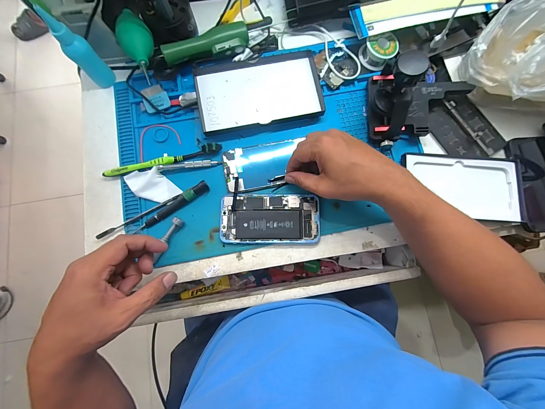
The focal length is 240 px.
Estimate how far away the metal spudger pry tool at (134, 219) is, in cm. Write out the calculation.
Edges: (95, 238), (179, 196)
Physical span across the line of sight ≈ 14.0 cm
Span in the image = √((179 - 95)² + (238 - 196)²) = 94 px
Distance = focal length × physical span / span in the image = 240 × 14.0 / 94 = 35.7 cm
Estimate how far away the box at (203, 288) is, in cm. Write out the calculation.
Edges: (180, 298), (229, 281)
Physical span across the line of sight ≈ 9.5 cm
Span in the image = √((229 - 180)² + (298 - 281)²) = 52 px
Distance = focal length × physical span / span in the image = 240 × 9.5 / 52 = 43.8 cm
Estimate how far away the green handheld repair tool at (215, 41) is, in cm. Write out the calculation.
Edges: (159, 46), (271, 22)
Physical span across the line of sight ≈ 18.2 cm
Span in the image = √((271 - 159)² + (46 - 22)²) = 115 px
Distance = focal length × physical span / span in the image = 240 × 18.2 / 115 = 38.0 cm
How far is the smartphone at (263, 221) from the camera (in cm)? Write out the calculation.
Edges: (220, 218), (319, 218)
Physical span across the line of sight ≈ 15.1 cm
Span in the image = 319 - 220 = 99 px
Distance = focal length × physical span / span in the image = 240 × 15.1 / 99 = 36.6 cm
